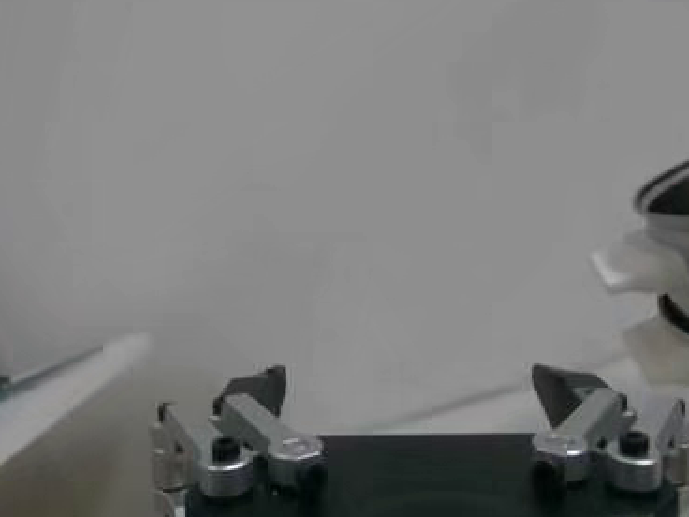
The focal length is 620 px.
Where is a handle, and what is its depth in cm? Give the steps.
Pixel: (641, 266)
Edge pixels: (592, 263), (686, 263)
Size in pixels = 686 - 592 = 94 px
True size ≈ 5.9 cm
Distance from the camera = focal length * true size / size in pixels = 620 * 5.9 / 94 = 38.9 cm
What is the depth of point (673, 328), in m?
0.377
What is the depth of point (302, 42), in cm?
69.0
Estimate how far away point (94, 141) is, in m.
0.739
